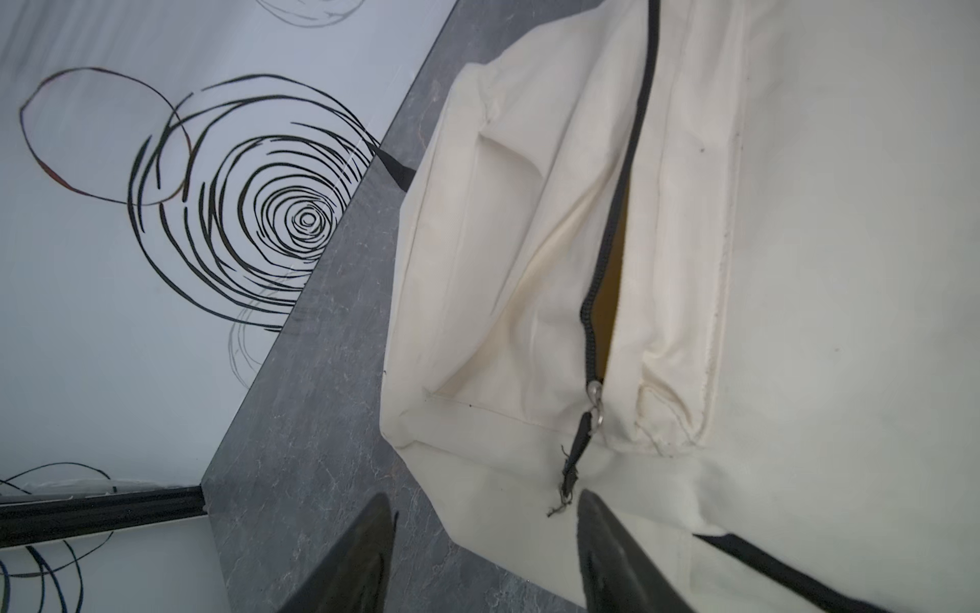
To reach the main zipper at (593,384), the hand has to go right.
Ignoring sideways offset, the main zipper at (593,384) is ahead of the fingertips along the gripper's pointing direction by 56mm.
